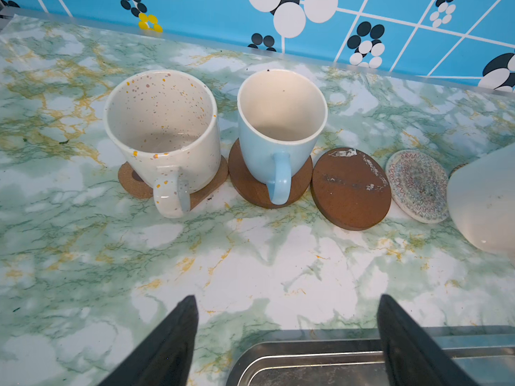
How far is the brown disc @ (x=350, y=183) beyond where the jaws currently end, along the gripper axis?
209 millimeters.
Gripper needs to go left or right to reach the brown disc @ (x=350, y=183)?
Right.
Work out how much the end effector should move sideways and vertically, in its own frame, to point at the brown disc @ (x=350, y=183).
Right by 87 millimeters, down by 64 millimeters.
